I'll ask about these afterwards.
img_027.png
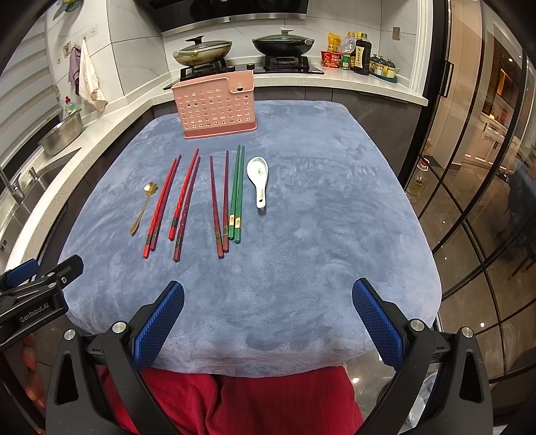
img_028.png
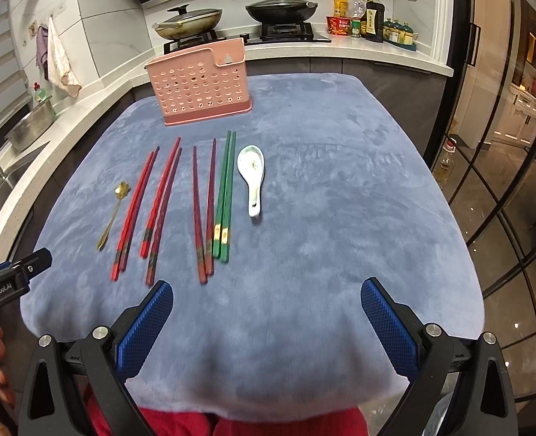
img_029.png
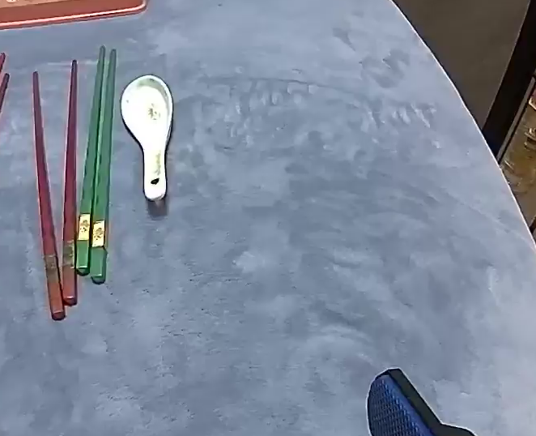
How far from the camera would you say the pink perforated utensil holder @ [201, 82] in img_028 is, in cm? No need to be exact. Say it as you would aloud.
thirty-six centimetres

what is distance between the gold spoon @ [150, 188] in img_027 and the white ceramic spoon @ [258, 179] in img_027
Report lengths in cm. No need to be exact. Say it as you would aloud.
twenty-one centimetres

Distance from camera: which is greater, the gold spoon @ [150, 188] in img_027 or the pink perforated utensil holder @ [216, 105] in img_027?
the pink perforated utensil holder

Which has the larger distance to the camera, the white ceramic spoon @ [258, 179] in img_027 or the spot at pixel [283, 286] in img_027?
the white ceramic spoon @ [258, 179] in img_027

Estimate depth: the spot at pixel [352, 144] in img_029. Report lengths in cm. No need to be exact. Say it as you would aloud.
thirty-six centimetres

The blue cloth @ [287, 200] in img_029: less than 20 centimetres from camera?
no

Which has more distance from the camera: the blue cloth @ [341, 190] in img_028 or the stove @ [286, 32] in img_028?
the stove

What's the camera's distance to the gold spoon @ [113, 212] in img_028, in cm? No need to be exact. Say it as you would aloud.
twenty-nine centimetres

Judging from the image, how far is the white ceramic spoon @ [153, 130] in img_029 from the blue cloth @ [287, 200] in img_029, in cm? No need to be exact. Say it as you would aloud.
ten centimetres

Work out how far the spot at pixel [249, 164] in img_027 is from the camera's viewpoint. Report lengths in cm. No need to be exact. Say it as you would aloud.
thirty-five centimetres

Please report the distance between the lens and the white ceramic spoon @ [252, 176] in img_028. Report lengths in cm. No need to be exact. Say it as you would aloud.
twenty-nine centimetres

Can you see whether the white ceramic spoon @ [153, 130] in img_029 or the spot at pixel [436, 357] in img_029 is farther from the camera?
the white ceramic spoon @ [153, 130] in img_029

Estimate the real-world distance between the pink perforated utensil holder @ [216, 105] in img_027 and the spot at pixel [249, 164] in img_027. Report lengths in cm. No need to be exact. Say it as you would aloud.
nineteen centimetres

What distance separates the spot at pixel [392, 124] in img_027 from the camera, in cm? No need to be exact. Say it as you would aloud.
eighty-three centimetres

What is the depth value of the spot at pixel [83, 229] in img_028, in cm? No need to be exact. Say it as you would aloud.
twenty-eight centimetres

